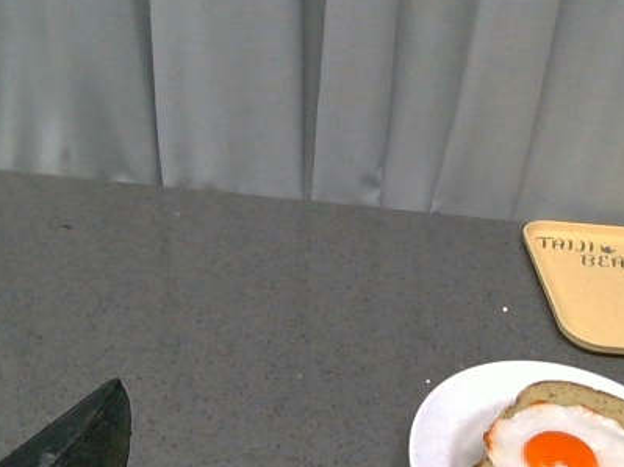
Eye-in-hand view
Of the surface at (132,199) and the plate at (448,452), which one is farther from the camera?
The surface at (132,199)
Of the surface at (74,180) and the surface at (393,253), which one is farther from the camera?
The surface at (74,180)
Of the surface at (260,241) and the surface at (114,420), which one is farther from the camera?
The surface at (260,241)
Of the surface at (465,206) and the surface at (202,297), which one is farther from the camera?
The surface at (465,206)
